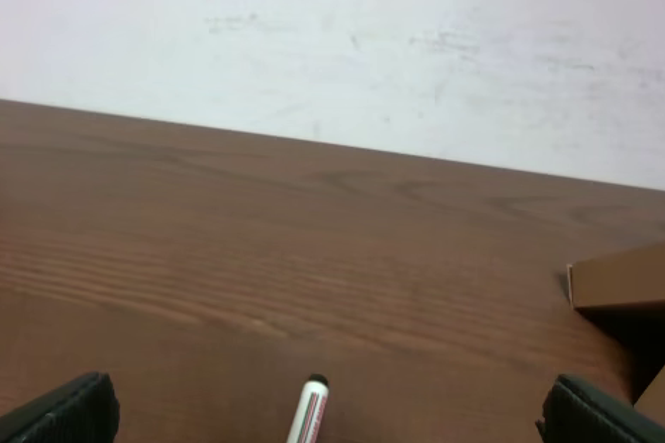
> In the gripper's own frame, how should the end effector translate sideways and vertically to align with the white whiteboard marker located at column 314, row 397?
0.6 centimetres left and 13.1 centimetres down
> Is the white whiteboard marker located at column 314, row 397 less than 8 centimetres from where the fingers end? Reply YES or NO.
NO
